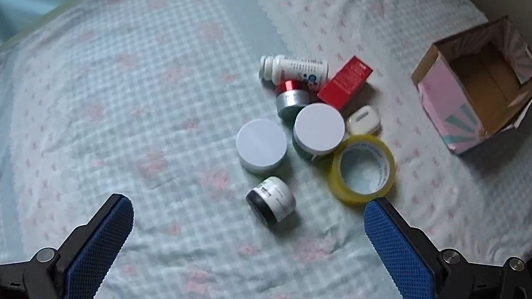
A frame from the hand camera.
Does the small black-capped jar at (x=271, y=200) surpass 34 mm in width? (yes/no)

yes

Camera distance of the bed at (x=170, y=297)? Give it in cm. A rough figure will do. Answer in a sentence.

The bed at (x=170, y=297) appears at a camera distance of 31 cm.

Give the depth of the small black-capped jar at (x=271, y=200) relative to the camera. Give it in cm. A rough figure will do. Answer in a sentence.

The range from the camera to the small black-capped jar at (x=271, y=200) is 33 cm.

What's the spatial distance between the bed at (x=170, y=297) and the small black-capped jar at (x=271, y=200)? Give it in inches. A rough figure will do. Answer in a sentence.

Measured in 3D, the distance from the bed at (x=170, y=297) to the small black-capped jar at (x=271, y=200) is 8 in.

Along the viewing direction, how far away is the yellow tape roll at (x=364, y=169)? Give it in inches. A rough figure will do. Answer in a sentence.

In camera coordinates, the yellow tape roll at (x=364, y=169) has a depth of 15 in.

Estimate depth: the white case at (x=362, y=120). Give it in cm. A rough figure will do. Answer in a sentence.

The white case at (x=362, y=120) appears at a camera distance of 40 cm.

